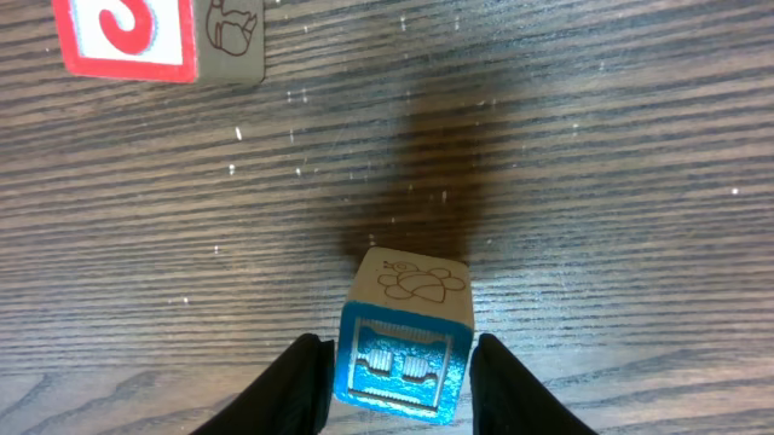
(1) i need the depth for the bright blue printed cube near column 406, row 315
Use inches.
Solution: Looks like 3.3 in.
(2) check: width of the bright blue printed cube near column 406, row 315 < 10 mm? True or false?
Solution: false
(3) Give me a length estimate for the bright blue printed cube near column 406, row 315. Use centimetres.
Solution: Probably 4.0 cm.
